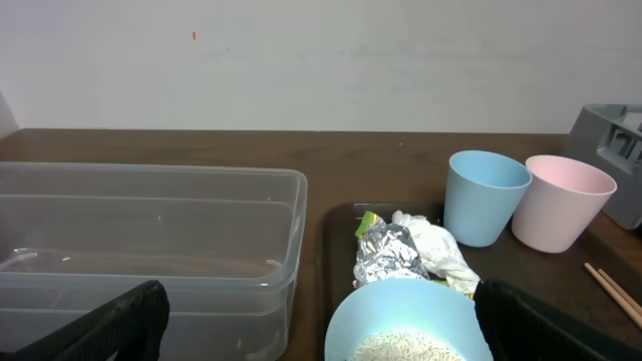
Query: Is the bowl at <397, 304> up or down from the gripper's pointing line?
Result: Down
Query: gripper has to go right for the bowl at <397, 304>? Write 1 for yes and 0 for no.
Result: 1
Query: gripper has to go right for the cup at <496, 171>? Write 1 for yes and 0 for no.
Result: 1
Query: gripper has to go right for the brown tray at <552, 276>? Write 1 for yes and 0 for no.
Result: 1
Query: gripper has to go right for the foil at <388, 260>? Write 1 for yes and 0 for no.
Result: 1
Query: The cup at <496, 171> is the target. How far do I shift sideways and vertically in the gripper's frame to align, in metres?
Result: Right by 0.184 m, down by 0.071 m
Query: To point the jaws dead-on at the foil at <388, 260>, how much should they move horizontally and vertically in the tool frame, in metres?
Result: Right by 0.059 m, down by 0.122 m
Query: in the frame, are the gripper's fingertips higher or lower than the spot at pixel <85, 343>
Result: Higher
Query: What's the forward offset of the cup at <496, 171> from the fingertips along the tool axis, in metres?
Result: About 0.245 m
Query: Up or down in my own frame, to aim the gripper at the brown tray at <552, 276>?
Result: Down
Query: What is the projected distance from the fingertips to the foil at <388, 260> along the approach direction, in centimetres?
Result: About 16.2 cm
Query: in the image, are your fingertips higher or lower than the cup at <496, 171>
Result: Lower
